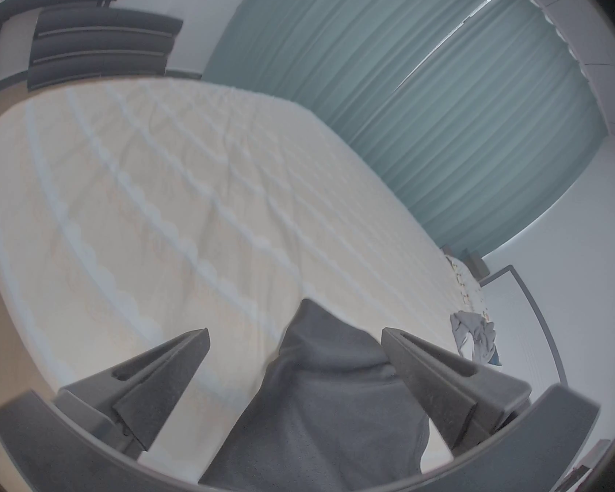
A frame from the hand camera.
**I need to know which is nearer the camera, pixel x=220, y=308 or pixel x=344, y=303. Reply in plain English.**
Between pixel x=220, y=308 and pixel x=344, y=303, the one closer to the camera is pixel x=220, y=308.

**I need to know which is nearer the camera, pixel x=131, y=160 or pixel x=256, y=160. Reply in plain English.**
Between pixel x=131, y=160 and pixel x=256, y=160, the one closer to the camera is pixel x=131, y=160.

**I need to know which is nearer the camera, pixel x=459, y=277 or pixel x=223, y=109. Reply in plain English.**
Between pixel x=459, y=277 and pixel x=223, y=109, the one closer to the camera is pixel x=223, y=109.

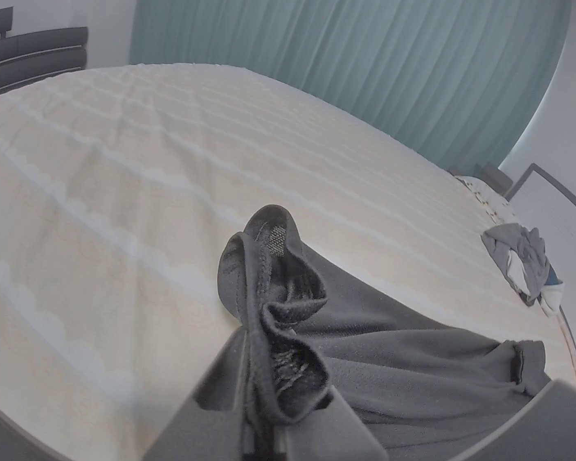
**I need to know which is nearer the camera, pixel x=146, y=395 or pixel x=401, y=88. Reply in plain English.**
Between pixel x=146, y=395 and pixel x=401, y=88, the one closer to the camera is pixel x=146, y=395.

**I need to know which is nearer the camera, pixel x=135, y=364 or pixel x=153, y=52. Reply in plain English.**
Between pixel x=135, y=364 and pixel x=153, y=52, the one closer to the camera is pixel x=135, y=364.

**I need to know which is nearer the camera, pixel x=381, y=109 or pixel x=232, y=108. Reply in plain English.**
Between pixel x=381, y=109 and pixel x=232, y=108, the one closer to the camera is pixel x=232, y=108.

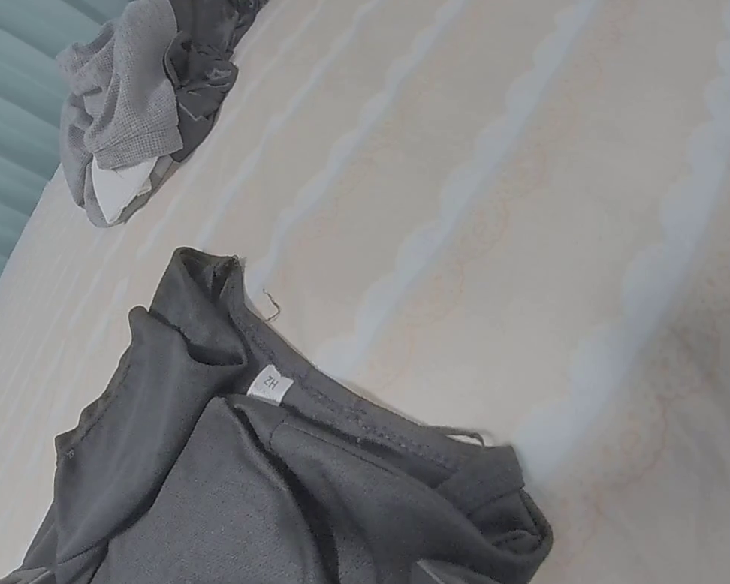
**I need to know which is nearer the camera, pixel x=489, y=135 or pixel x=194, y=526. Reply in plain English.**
Between pixel x=489, y=135 and pixel x=194, y=526, the one closer to the camera is pixel x=194, y=526.

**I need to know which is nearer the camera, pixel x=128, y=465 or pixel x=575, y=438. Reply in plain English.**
Between pixel x=128, y=465 and pixel x=575, y=438, the one closer to the camera is pixel x=575, y=438.

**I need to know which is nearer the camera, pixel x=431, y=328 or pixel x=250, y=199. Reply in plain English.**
Between pixel x=431, y=328 and pixel x=250, y=199, the one closer to the camera is pixel x=431, y=328.

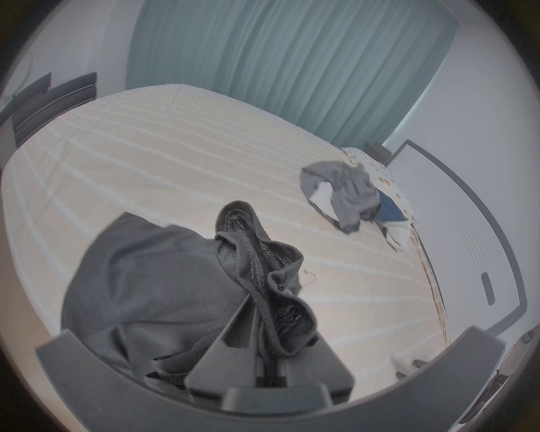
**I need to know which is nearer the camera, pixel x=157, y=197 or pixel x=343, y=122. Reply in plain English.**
Between pixel x=157, y=197 and pixel x=343, y=122, the one closer to the camera is pixel x=157, y=197.

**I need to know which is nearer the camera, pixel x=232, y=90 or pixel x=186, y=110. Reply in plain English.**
Between pixel x=232, y=90 and pixel x=186, y=110, the one closer to the camera is pixel x=186, y=110.

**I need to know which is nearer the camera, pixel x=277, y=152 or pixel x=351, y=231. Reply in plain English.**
Between pixel x=277, y=152 and pixel x=351, y=231, the one closer to the camera is pixel x=351, y=231.

